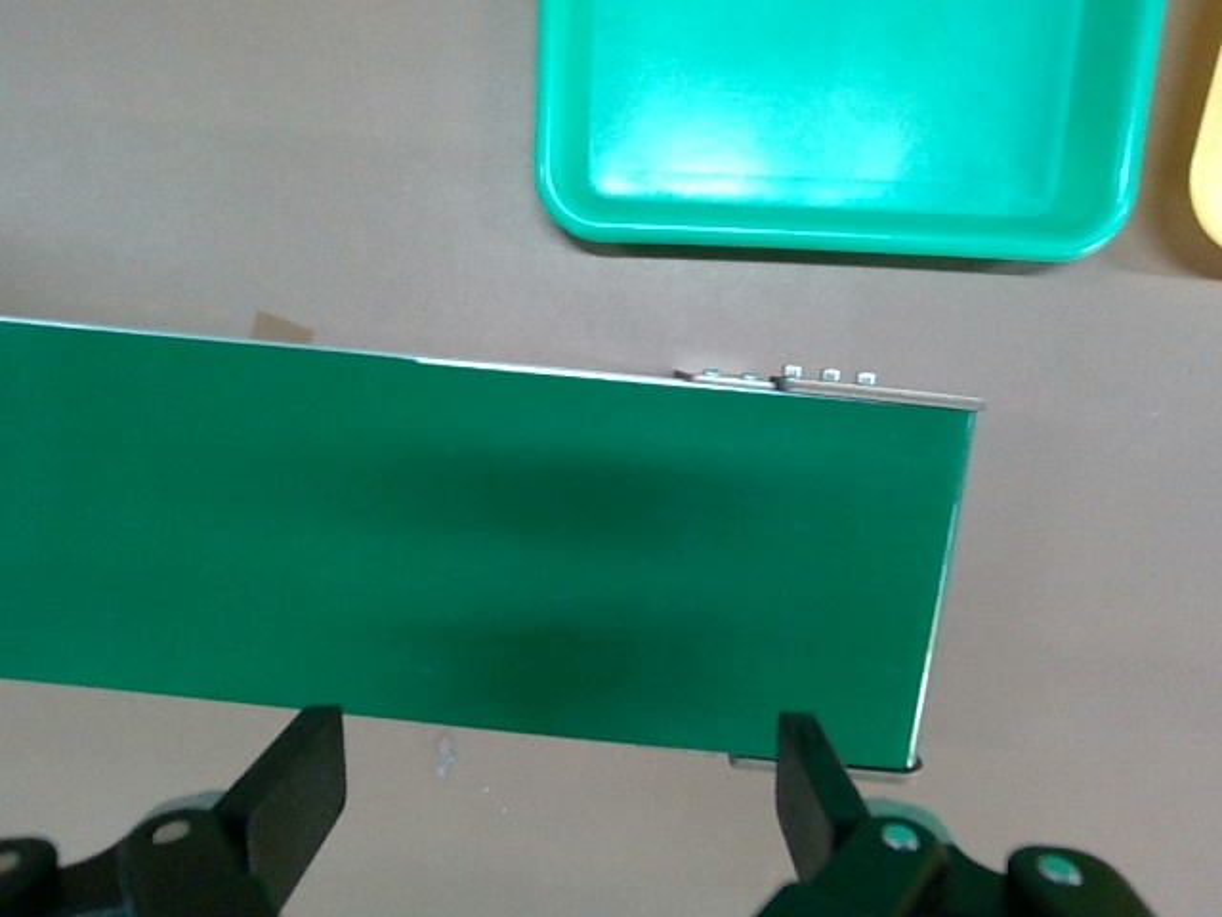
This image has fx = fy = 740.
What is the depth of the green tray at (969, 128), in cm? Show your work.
Real size ≈ 25.1 cm
Edge pixels: (539, 129), (1144, 129)
Size in pixels = 1144 - 539 = 605 px
Distance = focal length * real size / size in pixels = 740 * 25.1 / 605 = 30.7 cm
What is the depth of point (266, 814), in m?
0.116
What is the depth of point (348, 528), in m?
0.291
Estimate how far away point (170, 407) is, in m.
0.285
